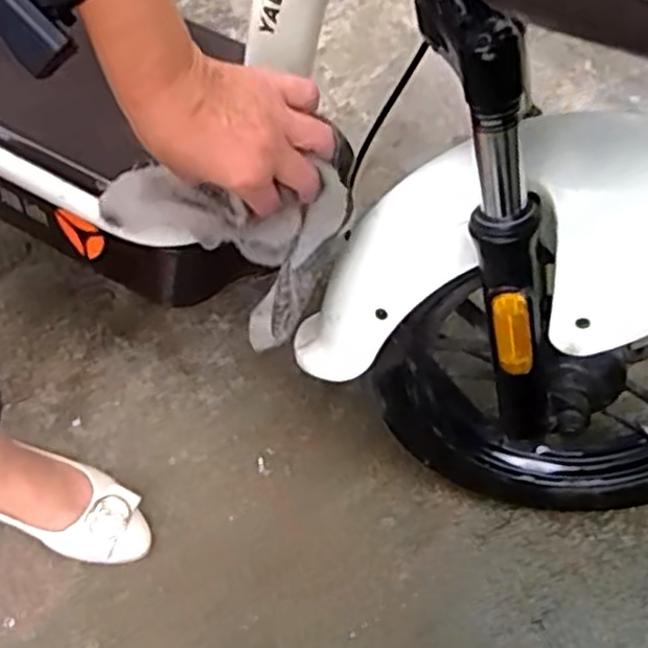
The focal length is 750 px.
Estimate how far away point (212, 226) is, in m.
0.505
